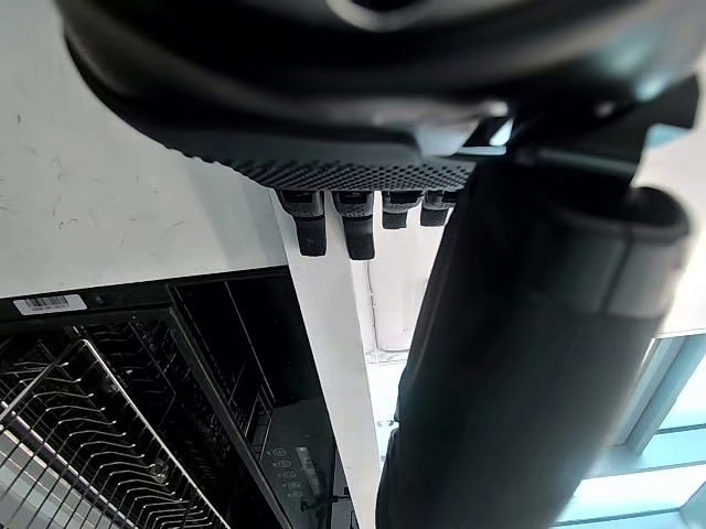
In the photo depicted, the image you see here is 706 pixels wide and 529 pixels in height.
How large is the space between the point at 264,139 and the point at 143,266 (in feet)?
0.801

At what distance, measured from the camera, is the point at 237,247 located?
9.08 inches

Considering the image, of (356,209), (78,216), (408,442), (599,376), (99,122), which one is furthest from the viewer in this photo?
(78,216)

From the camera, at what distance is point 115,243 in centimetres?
23.4

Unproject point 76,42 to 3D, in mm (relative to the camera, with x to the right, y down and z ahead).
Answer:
(-38, -31, 42)

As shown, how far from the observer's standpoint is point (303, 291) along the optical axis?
0.692 feet

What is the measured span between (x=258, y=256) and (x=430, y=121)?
204 millimetres

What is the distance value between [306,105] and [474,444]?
58 millimetres

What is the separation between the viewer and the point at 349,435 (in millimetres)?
308

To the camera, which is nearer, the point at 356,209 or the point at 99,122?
the point at 356,209

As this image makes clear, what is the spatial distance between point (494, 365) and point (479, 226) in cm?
2.0

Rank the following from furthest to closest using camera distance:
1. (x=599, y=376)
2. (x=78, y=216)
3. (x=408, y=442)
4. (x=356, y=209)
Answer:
(x=78, y=216)
(x=356, y=209)
(x=408, y=442)
(x=599, y=376)

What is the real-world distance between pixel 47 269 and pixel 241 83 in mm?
305

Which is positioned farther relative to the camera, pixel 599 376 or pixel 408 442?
pixel 408 442

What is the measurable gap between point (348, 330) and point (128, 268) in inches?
6.77

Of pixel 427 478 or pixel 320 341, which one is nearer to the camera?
pixel 427 478

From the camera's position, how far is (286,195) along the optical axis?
112mm

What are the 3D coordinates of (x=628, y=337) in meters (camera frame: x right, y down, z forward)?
(0.033, 0.007, 0.041)

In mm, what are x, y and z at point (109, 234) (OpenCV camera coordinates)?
(-182, -33, 230)

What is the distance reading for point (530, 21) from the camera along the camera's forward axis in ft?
0.126

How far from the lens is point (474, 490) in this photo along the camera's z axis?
57 mm

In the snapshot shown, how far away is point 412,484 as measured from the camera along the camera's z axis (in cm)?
6.5

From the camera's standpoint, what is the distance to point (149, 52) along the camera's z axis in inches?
1.58
